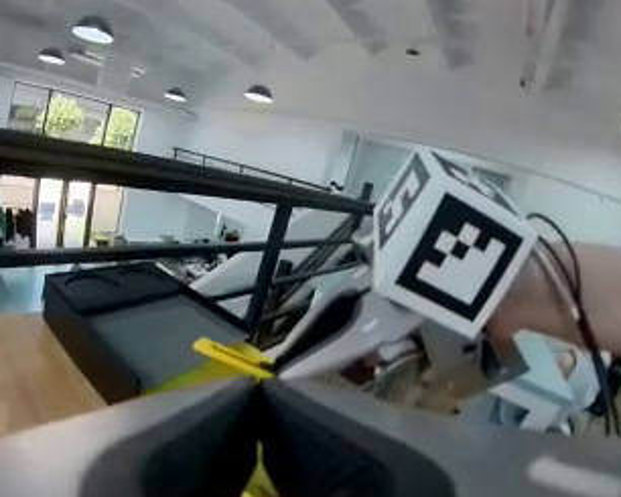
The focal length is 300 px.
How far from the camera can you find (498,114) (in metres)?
4.428

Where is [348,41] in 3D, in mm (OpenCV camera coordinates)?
(842, -3887, 5139)

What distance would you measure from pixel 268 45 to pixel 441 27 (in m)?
3.558

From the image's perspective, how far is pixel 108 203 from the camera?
7052mm

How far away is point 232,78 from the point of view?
255.03 inches

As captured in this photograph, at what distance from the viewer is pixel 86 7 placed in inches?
144.69

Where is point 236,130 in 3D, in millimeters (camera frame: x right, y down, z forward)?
(-1685, -2783, 6706)

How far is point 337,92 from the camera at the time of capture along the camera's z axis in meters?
5.516

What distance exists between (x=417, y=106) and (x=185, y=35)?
15.617ft

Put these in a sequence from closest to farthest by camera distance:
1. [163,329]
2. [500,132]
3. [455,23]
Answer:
[163,329]
[455,23]
[500,132]

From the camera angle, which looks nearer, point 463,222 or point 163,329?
point 463,222

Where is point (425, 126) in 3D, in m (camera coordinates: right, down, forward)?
(2.002, -2.030, 4.966)

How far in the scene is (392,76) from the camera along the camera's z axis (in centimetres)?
505.6

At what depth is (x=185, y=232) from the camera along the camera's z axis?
299.46 inches

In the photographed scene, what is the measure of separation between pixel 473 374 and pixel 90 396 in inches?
15.73

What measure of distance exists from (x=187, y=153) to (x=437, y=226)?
7.826 m

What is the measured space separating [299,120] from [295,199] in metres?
5.481

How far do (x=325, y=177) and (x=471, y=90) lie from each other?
9.985 ft

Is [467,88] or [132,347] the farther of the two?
[467,88]

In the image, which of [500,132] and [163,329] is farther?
[500,132]

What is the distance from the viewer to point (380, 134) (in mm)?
5456

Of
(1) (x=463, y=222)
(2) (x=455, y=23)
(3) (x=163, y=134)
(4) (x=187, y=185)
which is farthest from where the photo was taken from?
(3) (x=163, y=134)

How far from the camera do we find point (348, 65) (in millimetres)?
5362
